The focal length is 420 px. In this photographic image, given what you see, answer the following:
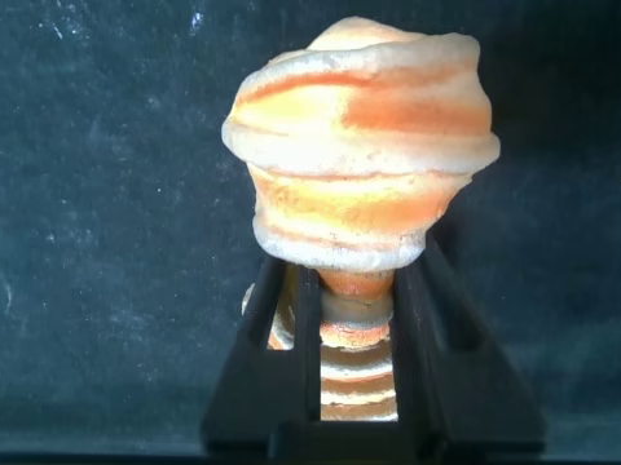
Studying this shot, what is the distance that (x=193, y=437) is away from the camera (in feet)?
0.69

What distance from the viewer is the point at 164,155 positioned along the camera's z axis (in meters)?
0.12

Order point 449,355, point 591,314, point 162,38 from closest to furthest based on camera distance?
point 449,355
point 162,38
point 591,314

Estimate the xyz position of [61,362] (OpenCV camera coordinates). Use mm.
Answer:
(-103, 54, 173)

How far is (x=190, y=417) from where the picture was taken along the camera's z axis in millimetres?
198

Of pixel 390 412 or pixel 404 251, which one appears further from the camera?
pixel 390 412

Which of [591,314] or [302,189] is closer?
[302,189]

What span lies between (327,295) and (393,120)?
0.04m

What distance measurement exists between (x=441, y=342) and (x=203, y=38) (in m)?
0.09

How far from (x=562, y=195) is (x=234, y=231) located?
9.9 centimetres

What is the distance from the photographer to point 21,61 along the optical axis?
102 mm

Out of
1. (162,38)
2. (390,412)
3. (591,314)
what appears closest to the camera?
(162,38)

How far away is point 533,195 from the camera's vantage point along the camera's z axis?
0.12 meters

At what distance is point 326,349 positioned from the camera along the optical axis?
11.1 centimetres

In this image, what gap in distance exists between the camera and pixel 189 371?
176 millimetres

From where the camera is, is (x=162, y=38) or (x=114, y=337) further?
(x=114, y=337)

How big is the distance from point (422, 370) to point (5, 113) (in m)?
0.12

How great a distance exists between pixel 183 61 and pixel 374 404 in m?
0.11

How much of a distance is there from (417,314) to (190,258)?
0.266ft

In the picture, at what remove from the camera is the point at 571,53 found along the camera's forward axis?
0.327ft

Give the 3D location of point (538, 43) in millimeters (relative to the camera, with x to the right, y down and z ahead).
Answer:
(54, -45, 98)

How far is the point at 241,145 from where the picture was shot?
8.9 centimetres

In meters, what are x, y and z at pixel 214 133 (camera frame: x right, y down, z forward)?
(-0.026, -0.026, 0.113)
